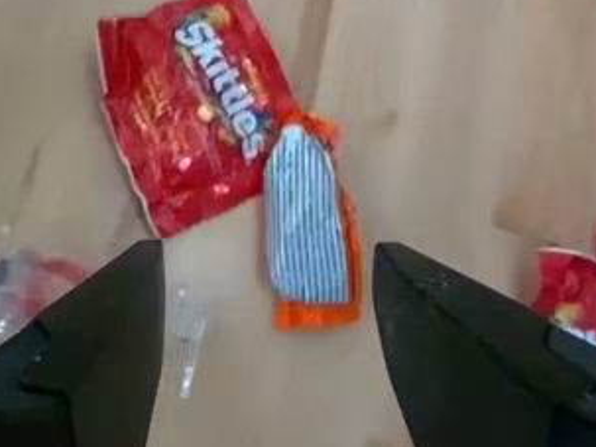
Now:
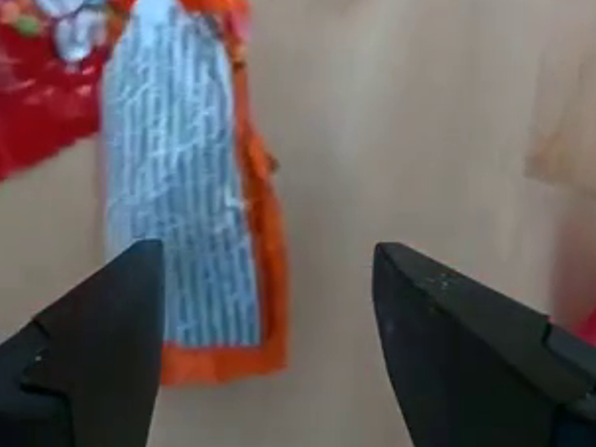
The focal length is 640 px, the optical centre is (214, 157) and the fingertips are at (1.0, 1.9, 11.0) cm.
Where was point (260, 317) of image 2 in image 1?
[348, 288]
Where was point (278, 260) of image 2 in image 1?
[357, 257]
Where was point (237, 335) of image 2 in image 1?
[336, 298]
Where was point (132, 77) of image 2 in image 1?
[283, 166]
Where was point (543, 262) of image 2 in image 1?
[506, 279]
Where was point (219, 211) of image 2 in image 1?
[328, 230]
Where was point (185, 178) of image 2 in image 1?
[312, 214]
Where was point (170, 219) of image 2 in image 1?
[303, 234]
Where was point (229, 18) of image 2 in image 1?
[328, 137]
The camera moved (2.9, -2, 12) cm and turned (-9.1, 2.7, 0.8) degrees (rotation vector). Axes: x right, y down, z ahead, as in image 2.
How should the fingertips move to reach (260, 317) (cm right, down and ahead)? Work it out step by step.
Same point in image 1: (348, 288)
Lens distortion: small
With the camera's turn undone = (348, 288) rotated by (9.1, -2.7, -0.8) degrees = (316, 182)
Shift in y = 182 - 317 = -135 px
Pixels from centre = 182 - 157 = 25 px
Depth = (focal length * move down - pixels from centre * move ahead) / shift = (640 * (-2) - 25 * 12) / (-135) = (-1280 - 300) / (-135) = -1580 / (-135) = 11.7 cm
Right of the camera = (x - centre x) * depth / focal length = (260 - 214) * 11.7 / 640 = 0.8 cm
Down from the camera = (y - centre y) * depth / focal length = (317 - 157) * 11.7 / 640 = 2.9 cm
Offset = (right, down, depth) - fingertips = (0.8, 2.9, 11.7) - (1.0, 1.9, 11.0) = (-0.2, 1.0, 0.7) cm
Between the fingers? maybe
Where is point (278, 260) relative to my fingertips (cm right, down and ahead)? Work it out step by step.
Same point in image 1: (357, 257)
Lens distortion: small
With the camera's turn undone = (357, 257) rotated by (9.1, -2.7, -0.8) degrees = (325, 152)
Shift in y = 152 - 260 = -108 px
Pixels from centre = 152 - 157 = -5 px
Depth = (focal length * move down - pixels from centre * move ahead) / shift = (640 * (-2) - (-5) * 12) / (-108) = (-1280 - (-60)) / (-108) = -1220 / (-108) = 11.3 cm
Right of the camera = (x - centre x) * depth / focal length = (278 - 214) * 11.3 / 640 = 1.1 cm
Down from the camera = (y - centre y) * depth / focal length = (260 - 157) * 11.3 / 640 = 1.8 cm
Offset = (right, down, depth) - fingertips = (1.1, 1.8, 11.3) - (1.0, 1.9, 11.0) = (0.1, -0.1, 0.3) cm
Between the fingers? yes
